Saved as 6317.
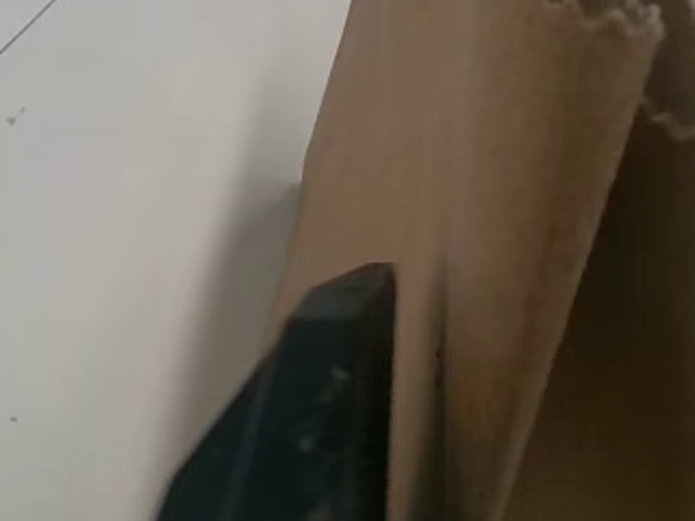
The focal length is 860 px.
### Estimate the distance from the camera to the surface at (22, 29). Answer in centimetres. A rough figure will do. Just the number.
38

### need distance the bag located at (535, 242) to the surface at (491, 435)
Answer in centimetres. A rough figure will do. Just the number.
2

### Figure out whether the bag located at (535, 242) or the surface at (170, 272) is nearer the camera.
bag located at (535, 242)

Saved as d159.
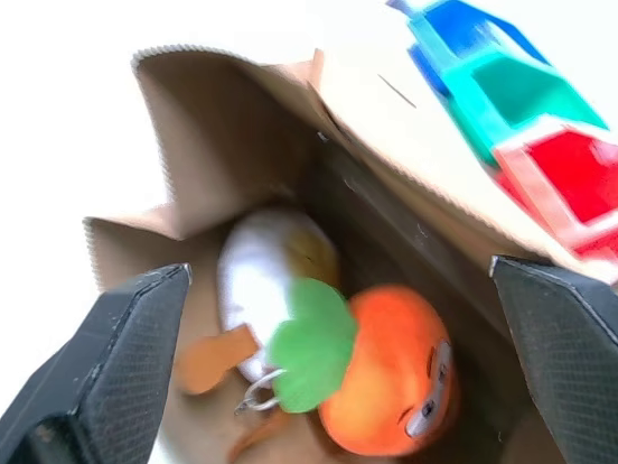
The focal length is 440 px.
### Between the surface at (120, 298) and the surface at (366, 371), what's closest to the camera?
surface at (120, 298)

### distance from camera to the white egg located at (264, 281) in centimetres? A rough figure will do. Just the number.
19

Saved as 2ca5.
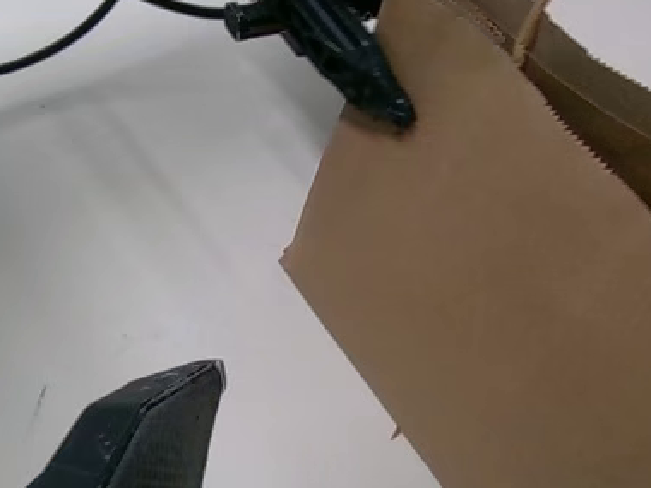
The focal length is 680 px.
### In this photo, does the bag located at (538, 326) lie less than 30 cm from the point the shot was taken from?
Yes

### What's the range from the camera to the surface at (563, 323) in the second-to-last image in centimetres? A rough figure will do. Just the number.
8

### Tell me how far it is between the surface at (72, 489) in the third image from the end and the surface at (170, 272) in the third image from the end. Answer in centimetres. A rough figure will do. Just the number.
8

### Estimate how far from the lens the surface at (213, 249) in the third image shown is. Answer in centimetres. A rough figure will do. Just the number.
34

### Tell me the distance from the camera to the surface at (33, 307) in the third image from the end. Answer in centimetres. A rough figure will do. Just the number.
25

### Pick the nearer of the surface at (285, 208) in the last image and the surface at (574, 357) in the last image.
surface at (574, 357) in the last image

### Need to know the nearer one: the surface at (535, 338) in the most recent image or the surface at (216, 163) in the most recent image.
surface at (535, 338) in the most recent image

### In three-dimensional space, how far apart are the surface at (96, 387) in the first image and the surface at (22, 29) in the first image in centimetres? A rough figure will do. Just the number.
21

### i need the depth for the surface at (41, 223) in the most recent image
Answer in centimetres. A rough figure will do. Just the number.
35

